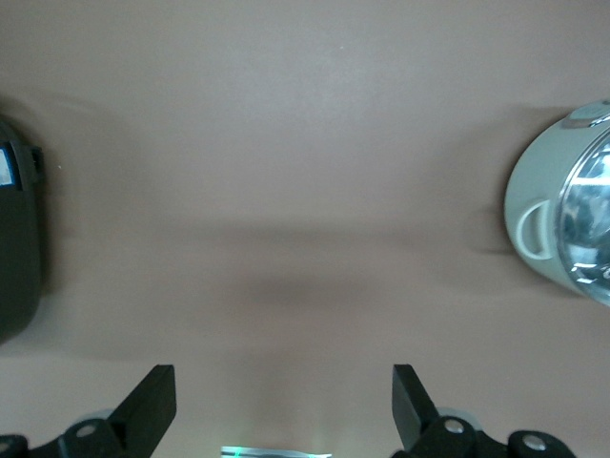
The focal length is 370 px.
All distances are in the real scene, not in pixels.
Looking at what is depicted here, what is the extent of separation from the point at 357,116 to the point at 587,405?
1.994 ft

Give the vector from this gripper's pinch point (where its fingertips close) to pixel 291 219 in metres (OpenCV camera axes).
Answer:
(-0.014, -0.082, 0.383)

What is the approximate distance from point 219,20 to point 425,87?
290mm

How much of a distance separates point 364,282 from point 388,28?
0.358 metres

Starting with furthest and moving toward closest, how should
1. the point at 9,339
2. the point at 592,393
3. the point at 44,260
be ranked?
the point at 592,393, the point at 44,260, the point at 9,339

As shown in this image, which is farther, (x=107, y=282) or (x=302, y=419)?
(x=302, y=419)

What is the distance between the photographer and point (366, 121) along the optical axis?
513 millimetres

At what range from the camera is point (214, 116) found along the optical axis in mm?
514

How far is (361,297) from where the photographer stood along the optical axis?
0.573 meters

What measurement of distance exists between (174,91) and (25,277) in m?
0.323

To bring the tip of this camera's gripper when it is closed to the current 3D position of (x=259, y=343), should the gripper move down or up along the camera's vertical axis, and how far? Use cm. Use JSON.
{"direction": "down", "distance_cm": 11.4}

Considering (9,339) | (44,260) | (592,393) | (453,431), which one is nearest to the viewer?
(453,431)

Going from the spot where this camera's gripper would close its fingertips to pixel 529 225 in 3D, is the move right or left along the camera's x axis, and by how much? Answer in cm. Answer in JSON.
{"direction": "right", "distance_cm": 27.7}

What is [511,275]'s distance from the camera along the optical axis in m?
0.563

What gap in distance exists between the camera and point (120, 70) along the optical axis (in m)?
0.502

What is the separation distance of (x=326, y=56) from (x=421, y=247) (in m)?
0.303

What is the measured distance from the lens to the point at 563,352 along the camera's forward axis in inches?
23.25

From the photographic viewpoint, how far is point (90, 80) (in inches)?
19.91

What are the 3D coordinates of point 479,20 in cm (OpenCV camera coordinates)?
(22.6, -28.0, 48.2)

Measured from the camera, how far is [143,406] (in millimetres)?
124

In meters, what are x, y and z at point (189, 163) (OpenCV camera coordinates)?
(-0.171, -0.100, 0.530)

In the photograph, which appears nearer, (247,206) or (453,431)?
(453,431)

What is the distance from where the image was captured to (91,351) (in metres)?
0.602

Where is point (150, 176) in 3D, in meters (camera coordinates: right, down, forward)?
(-0.230, -0.082, 0.535)

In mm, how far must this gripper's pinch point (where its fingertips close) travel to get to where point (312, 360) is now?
459

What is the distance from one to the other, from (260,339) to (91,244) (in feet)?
0.981

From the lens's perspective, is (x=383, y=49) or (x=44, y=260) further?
(x=44, y=260)
